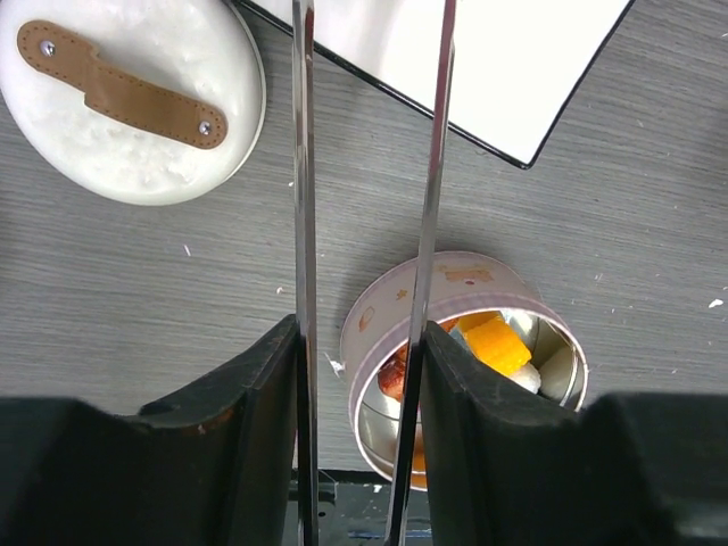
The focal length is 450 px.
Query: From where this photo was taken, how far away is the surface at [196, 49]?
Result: That's 184 millimetres.
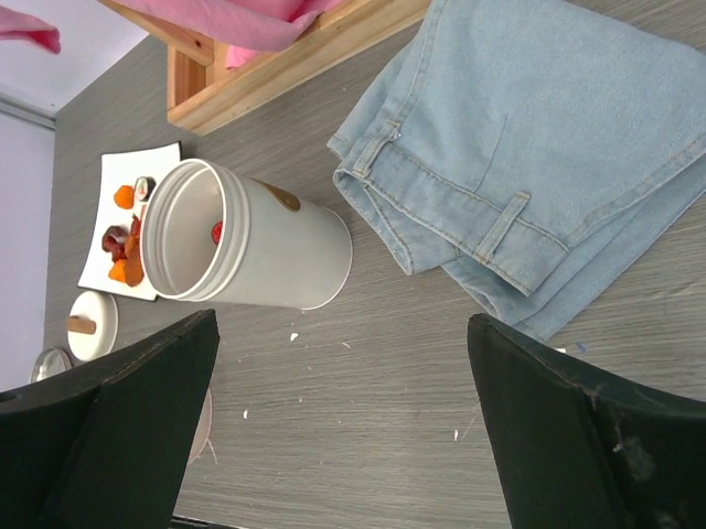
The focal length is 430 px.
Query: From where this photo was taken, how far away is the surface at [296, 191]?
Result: That's 464 millimetres.
